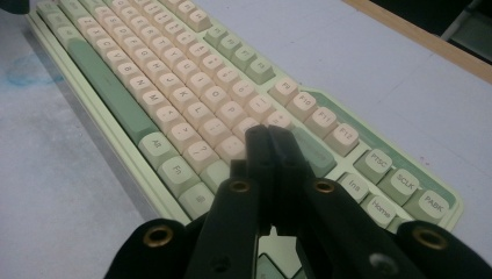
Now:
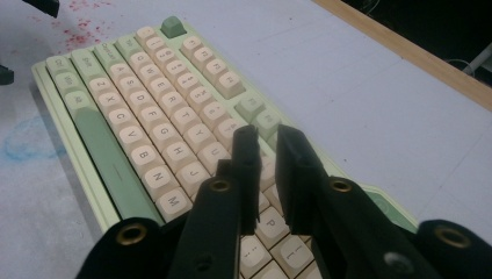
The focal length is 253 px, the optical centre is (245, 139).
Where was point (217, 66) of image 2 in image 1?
[188, 7]
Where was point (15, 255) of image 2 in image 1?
[28, 146]
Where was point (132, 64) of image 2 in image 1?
[114, 8]
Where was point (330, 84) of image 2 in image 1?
[291, 30]
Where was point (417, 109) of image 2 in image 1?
[366, 48]
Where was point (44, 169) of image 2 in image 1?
[44, 91]
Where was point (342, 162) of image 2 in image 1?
[299, 85]
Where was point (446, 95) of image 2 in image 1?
[393, 38]
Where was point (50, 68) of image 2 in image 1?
[41, 10]
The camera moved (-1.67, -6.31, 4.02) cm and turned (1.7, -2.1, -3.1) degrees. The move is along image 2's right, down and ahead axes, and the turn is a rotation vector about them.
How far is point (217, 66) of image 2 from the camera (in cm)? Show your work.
Same point in image 1: (188, 7)
Lens distortion: small
Without the rotation = (188, 7) rotated by (-1.7, 2.1, 3.1) degrees = (205, 15)
Disparity in y = 15 - 66 = -51 px
Pixels from centre = 15 - 139 = -124 px
Depth = (focal length * move down - pixels from centre * move ahead) / disparity = (253 * (-6.31) - (-124) * 4.02) / (-51) = (-1596.43 - (-498.48)) / (-51) = -1097.95 / (-51) = 21.5 cm
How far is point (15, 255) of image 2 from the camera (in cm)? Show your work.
Same point in image 1: (28, 146)
Lens distortion: small
Without the rotation = (28, 146) rotated by (-1.7, 2.1, 3.1) degrees = (43, 142)
Disparity in y = 142 - 255 = -113 px
Pixels from centre = 142 - 139 = 3 px
Depth = (focal length * move down - pixels from centre * move ahead) / disparity = (253 * (-6.31) - 3 * 4.02) / (-113) = (-1596.43 - 12.06) / (-113) = -1608.49 / (-113) = 14.2 cm
